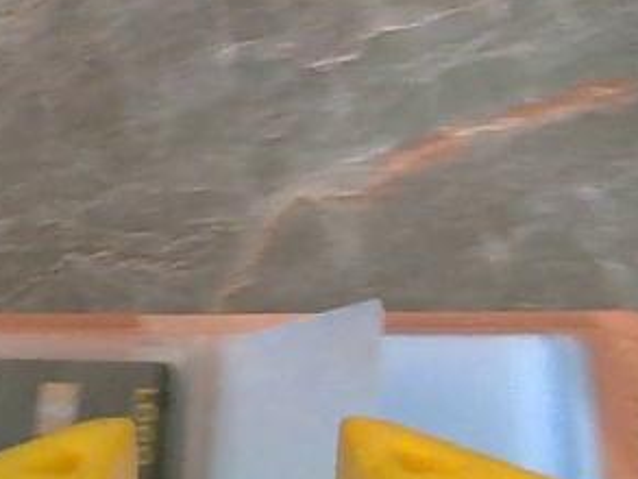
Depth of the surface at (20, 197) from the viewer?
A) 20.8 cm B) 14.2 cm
A
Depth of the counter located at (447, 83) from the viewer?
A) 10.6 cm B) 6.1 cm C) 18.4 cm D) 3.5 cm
C
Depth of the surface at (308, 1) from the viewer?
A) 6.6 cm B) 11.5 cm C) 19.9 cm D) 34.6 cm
C
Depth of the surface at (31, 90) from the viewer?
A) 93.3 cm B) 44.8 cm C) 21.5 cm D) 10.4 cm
C
